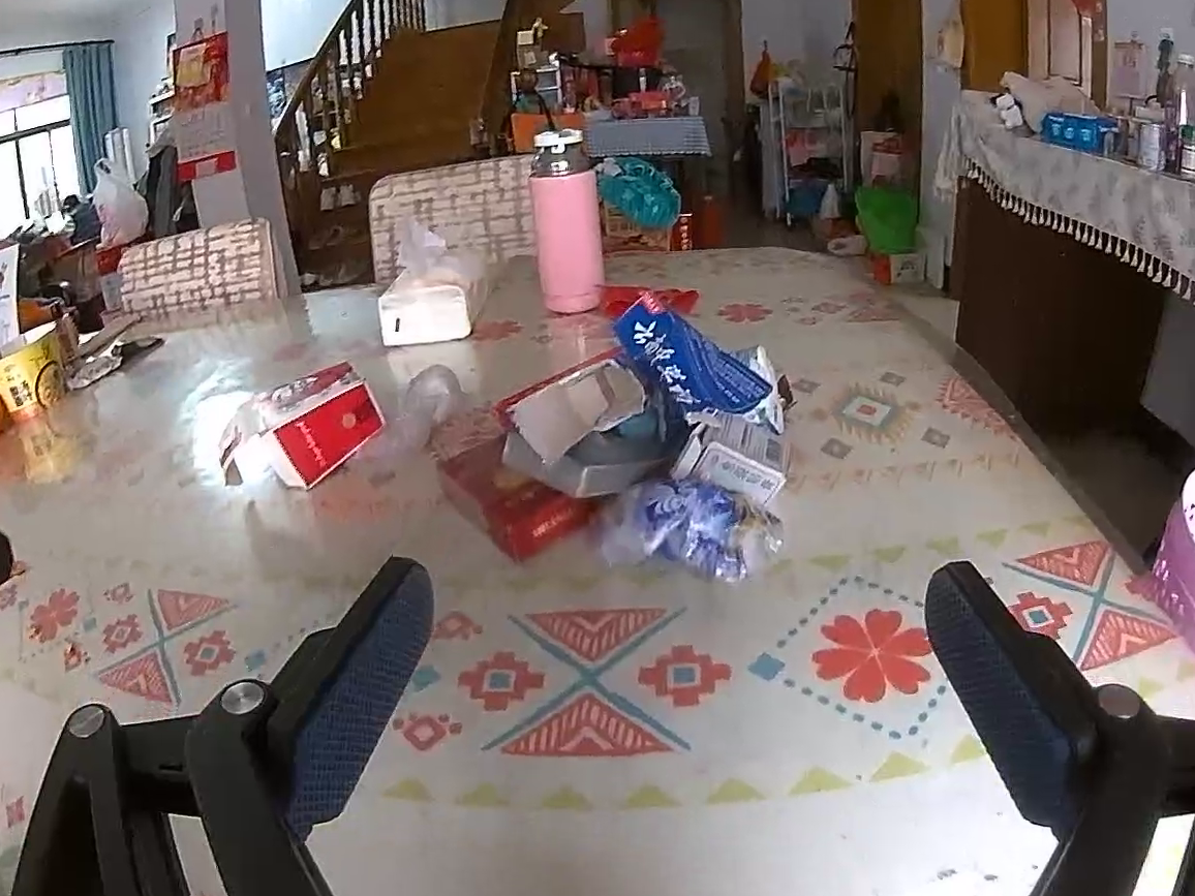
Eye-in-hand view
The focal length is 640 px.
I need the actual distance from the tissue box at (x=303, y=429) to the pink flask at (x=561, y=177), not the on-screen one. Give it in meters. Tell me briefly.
Straight-line distance, the tissue box at (x=303, y=429) to the pink flask at (x=561, y=177): 0.344 meters.
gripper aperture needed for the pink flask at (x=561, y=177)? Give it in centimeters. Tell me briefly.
From the image, the width of the pink flask at (x=561, y=177) is estimated at 6.5 centimeters.
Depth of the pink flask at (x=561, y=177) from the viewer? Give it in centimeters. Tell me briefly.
The pink flask at (x=561, y=177) appears at a camera distance of 58.4 centimeters.
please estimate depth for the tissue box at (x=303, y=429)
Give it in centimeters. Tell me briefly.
The distance from the camera to the tissue box at (x=303, y=429) is 36.7 centimeters.
